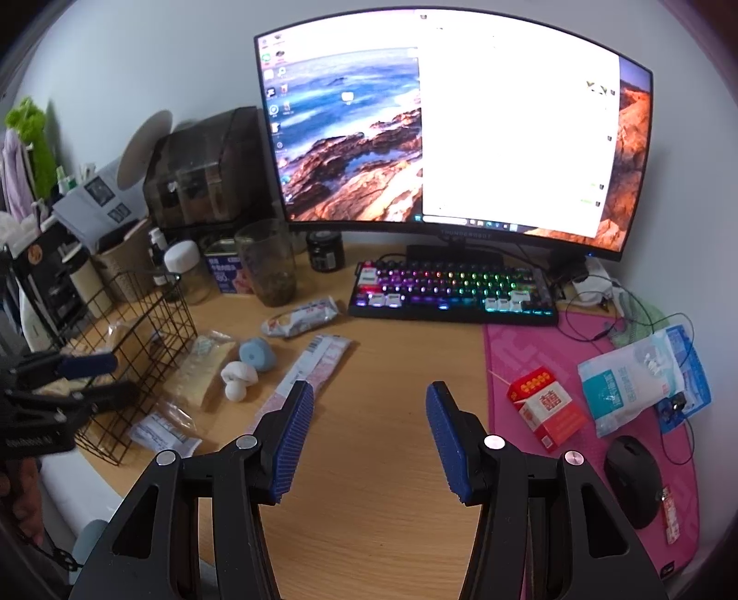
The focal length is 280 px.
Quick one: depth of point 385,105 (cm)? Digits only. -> 28.2
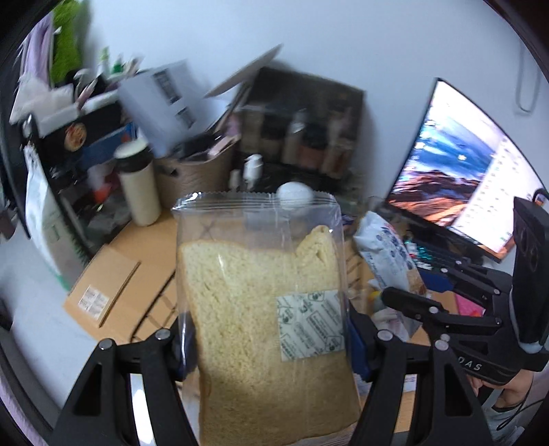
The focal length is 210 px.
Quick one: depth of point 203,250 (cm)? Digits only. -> 8.6
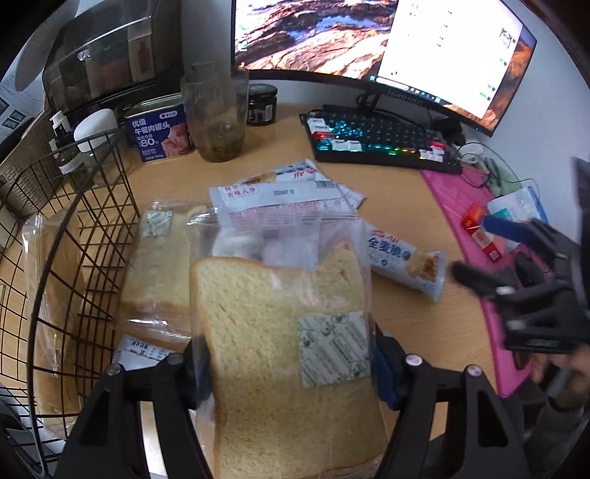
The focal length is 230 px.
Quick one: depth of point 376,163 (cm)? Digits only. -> 31.6
